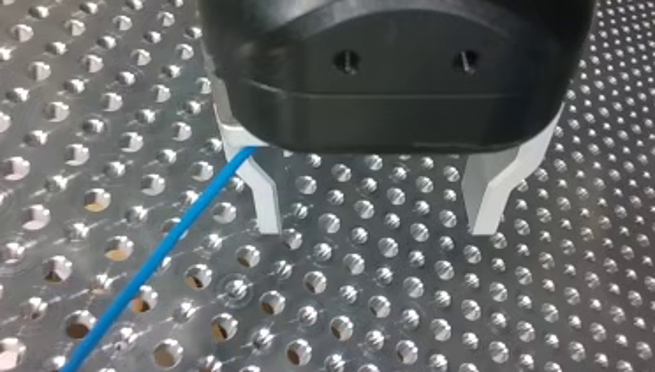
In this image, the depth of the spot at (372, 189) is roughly 9.7 in.
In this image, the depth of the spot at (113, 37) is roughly 9.1 in.
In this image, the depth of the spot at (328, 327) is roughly 7.9 in.
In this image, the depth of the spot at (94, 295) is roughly 6.8 in.
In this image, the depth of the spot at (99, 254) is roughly 7.1 in.
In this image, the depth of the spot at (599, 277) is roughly 10.7 in.
